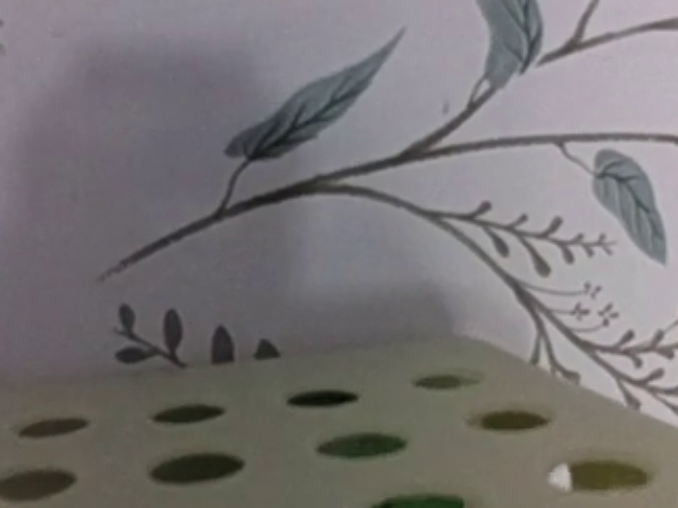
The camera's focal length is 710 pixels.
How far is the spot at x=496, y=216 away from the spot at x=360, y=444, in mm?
47
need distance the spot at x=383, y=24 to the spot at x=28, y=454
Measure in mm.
72
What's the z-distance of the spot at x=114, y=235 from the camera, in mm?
91
